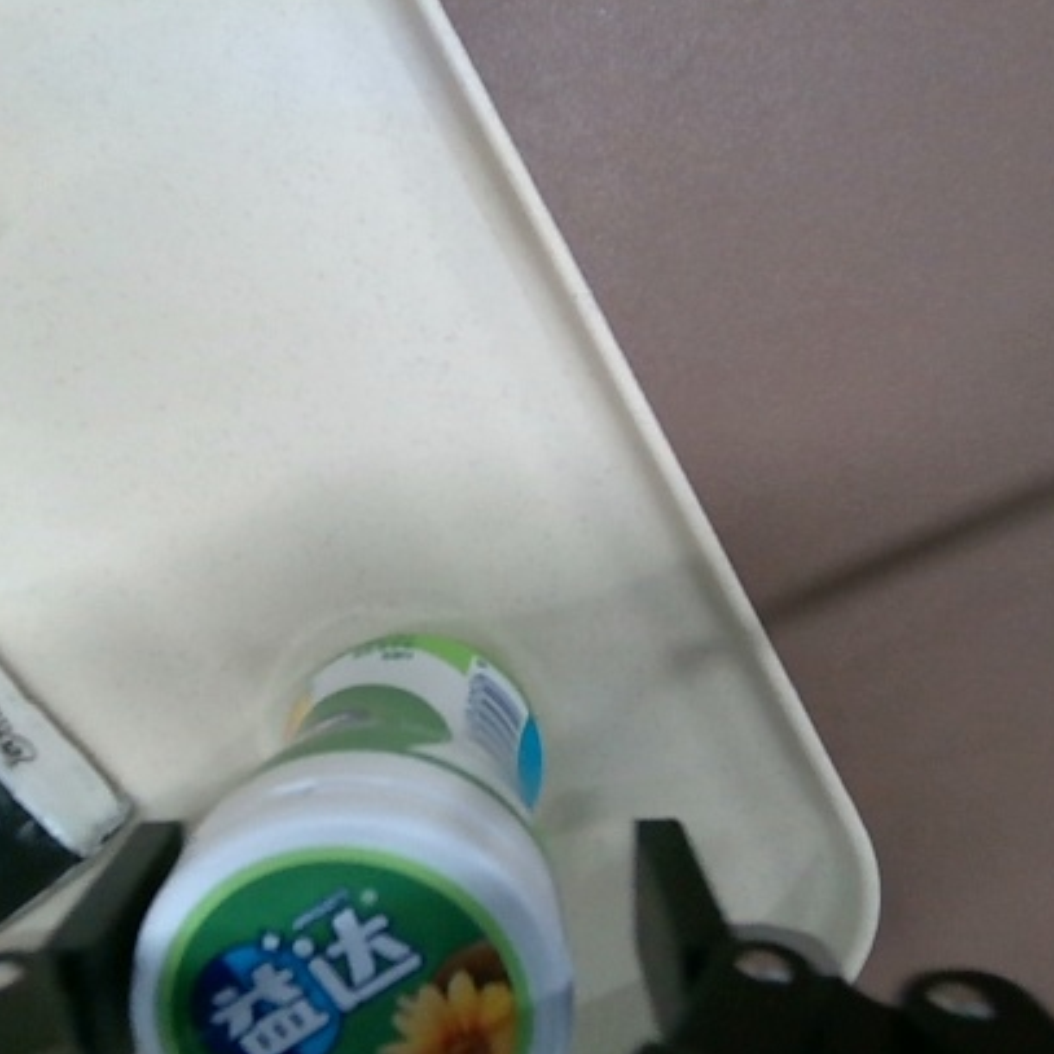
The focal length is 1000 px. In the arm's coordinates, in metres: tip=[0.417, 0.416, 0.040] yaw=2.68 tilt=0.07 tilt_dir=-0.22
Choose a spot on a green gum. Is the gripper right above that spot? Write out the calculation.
Green gum: at (350, 975)
Spot straight below the gripper: (417, 849)
Error right in the image ≈ -0.002 m
Error up in the image ≈ 0.006 m (measured in the arm's xy plane; from this camera angle, the point appears below the landing spot)
Image right, in the arm's axes = (cos(yaw), sin(yaw)) = (cos(2.68), sin(2.68)) = (-0.895, 0.445)
Image up, in the arm's axes = (-sin(yaw), cos(yaw)) = (-0.445, -0.895)
Move = error right × image right + error up × image up = -0.002 × (-0.895, 0.445) + 0.006 × (-0.445, -0.895) = (-0.001, -0.006) m
Goal = tip + move = (0.417, 0.416) + (-0.001, -0.006) = (0.416, 0.410) m
Length of the move = √((-0.001)² + (-0.006)²) = 0.006 m
Lined up (within 0.02 m)? 0.006 < 0.02, so yes
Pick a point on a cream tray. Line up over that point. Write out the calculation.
Cream tray: at (156, 350)
Spot straight below the gripper: (417, 849)
Error right in the image ≈ -0.054 m
Error up in the image ≈ 0.078 m
Image right, in the arm's axes = (cos(yaw), sin(yaw)) = (cos(2.68), sin(2.68)) = (-0.895, 0.445)
Image up, in the arm's axes = (-sin(yaw), cos(yaw)) = (-0.445, -0.895)
Move = error right × image right + error up × image up = -0.054 × (-0.895, 0.445) + 0.078 × (-0.445, -0.895) = (0.014, -0.094) m
Goal = tip + move = (0.417, 0.416) + (0.014, -0.094) = (0.431, 0.322) m
Length of the move = √(0.014² + (-0.094)²) = 0.095 m
Lined up to begin with (within 0.02 m)? 0.095 ≥ 0.02, so no
